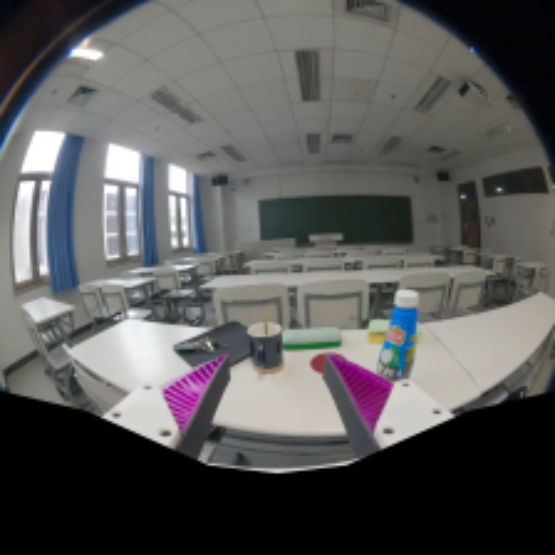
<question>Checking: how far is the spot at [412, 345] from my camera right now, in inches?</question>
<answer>I'd say 11.4 inches.</answer>
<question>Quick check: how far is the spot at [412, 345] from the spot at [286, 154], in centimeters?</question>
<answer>It comes to 504.9 centimeters.</answer>
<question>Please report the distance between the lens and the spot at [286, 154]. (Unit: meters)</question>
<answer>I'd say 4.420 meters.</answer>
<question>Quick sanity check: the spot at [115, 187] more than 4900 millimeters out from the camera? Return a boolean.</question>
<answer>false</answer>
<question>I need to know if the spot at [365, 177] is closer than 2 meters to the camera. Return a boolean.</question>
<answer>false</answer>
